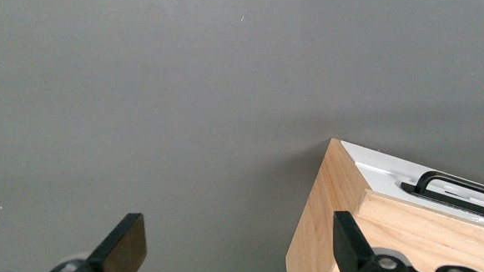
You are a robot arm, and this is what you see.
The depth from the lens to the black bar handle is 41.3 cm.
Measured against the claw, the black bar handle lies right.
